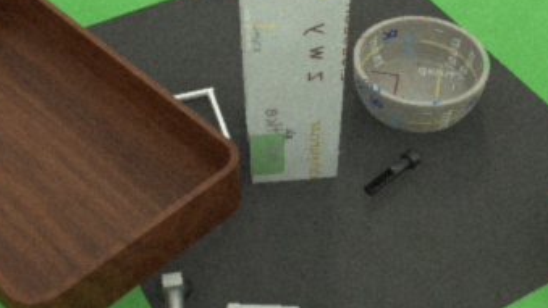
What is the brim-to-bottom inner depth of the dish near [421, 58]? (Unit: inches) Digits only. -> 1.2
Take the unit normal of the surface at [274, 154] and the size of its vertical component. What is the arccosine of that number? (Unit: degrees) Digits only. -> 90
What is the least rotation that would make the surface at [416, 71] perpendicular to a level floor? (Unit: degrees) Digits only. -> 90
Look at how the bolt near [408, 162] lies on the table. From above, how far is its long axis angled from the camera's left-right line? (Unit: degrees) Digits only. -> 42
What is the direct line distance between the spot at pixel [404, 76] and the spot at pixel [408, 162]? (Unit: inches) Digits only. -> 3.6
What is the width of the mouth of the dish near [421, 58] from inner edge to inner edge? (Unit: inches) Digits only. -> 3.4
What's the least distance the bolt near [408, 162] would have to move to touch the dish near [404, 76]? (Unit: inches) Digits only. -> 0.8
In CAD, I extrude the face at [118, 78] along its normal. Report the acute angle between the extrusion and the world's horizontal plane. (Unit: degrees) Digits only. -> 0
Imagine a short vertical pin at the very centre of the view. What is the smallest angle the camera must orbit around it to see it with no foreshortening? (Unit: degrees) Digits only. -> 48
